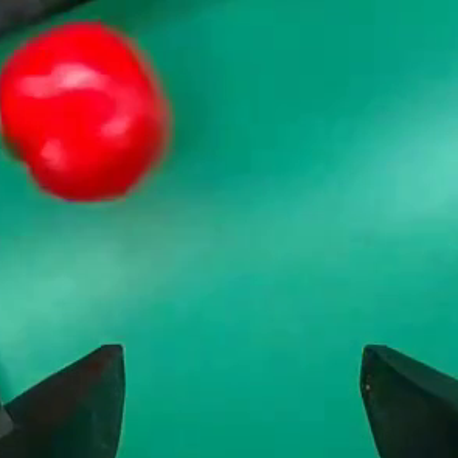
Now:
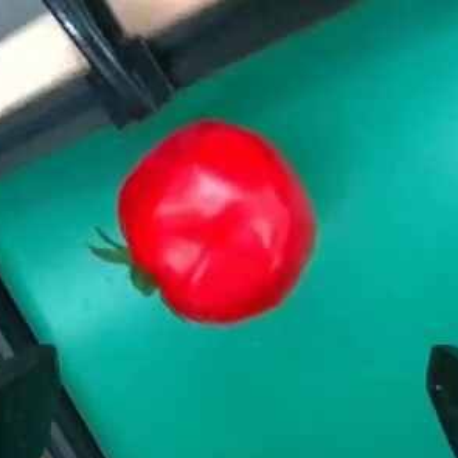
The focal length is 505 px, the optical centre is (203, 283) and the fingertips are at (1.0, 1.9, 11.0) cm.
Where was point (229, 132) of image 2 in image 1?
[95, 30]
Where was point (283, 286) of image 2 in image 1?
[137, 169]
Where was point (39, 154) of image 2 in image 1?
out of view
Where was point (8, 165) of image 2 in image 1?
out of view
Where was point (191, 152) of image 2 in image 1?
[59, 42]
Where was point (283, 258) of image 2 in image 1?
[136, 141]
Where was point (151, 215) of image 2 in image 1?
[20, 89]
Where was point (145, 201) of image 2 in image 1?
[16, 79]
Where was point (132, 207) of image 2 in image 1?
[6, 87]
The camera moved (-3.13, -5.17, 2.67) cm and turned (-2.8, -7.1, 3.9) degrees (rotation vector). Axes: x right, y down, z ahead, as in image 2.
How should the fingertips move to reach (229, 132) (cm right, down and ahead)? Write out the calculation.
Same point in image 1: (95, 30)
Lens distortion: small
With the camera's turn undone = (95, 30) rotated by (2.8, 7.1, -3.9) degrees = (139, 10)
Disparity in y = 10 - 132 = -122 px
Pixels from centre = 10 - 283 = -273 px
Depth = (focal length * move down - pixels from centre * move ahead) / disparity = (505 * (-5.17) - (-273) * 2.67) / (-122) = (-2610.85 - (-728.91)) / (-122) = -1881.94 / (-122) = 15.4 cm
Right of the camera = (x - centre x) * depth / focal length = (229 - 203) * 15.4 / 505 = 0.8 cm
Down from the camera = (y - centre y) * depth / focal length = (132 - 283) * 15.4 / 505 = -4.6 cm
From the fingertips = (right, down, depth) - fingertips = (0.8, -4.6, 15.4) - (1.0, 1.9, 11.0) = (-0.2, -6.5, 4.4) cm
Between the fingers? no
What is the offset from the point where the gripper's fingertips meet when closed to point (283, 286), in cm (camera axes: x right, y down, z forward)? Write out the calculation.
Same point in image 1: (137, 169)
Lens distortion: small
With the camera's turn undone = (137, 169) rotated by (2.8, 7.1, -3.9) degrees = (191, 147)
Disparity in y = 147 - 286 = -139 px
Pixels from centre = 147 - 283 = -136 px
Depth = (focal length * move down - pixels from centre * move ahead) / disparity = (505 * (-5.17) - (-136) * 2.67) / (-139) = (-2610.85 - (-363.12)) / (-139) = -2247.73 / (-139) = 16.2 cm
Right of the camera = (x - centre x) * depth / focal length = (283 - 203) * 16.2 / 505 = 2.6 cm
Down from the camera = (y - centre y) * depth / focal length = (286 - 283) * 16.2 / 505 = 0.1 cm
From the fingertips = (right, down, depth) - fingertips = (2.6, 0.1, 16.2) - (1.0, 1.9, 11.0) = (1.6, -1.8, 5.2) cm
Between the fingers? no
